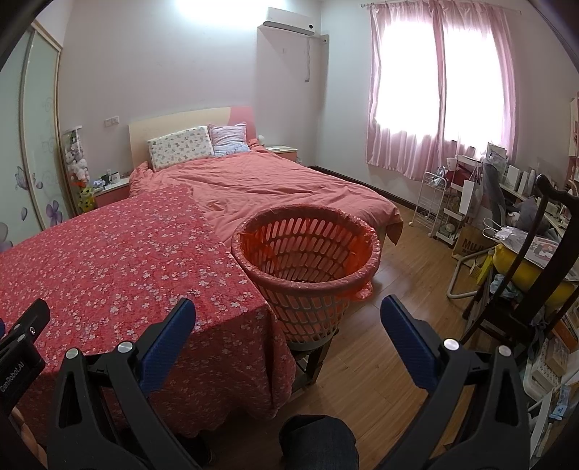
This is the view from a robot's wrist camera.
Less than 60 cm between the lens and point <274, 344>?
Answer: Yes
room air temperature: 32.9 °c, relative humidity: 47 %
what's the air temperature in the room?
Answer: 32.9 °c
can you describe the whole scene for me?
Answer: a table with a speckled red cloth stands in front of a bed with a salmon cover and a few pillows, and an orange-red plastic basket sits by the table's corner. on the right there's a bright window with pink curtains, a dark chair and a lot of clutter. black gripper parts with blue pads stick in from the bottom of the view.
I want the depth gap: how far behind the salmon cover at <275, 184> is point <127, 175>?
Answer: Around 44 cm
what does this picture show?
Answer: a bedroom with a bed, a table under a patterned red cloth, a plastic basket at the table's edge and black gripper fingers in the foreground.
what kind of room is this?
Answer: it's a bedroom with a wood-look floor.
Note to self: check how much farther point <268, 73> is from the camera than the orange plastic basket at <308, 260>.
Answer: Around 165 cm
Point <432, 140> is how far from the camera?
Answer: Around 168 cm
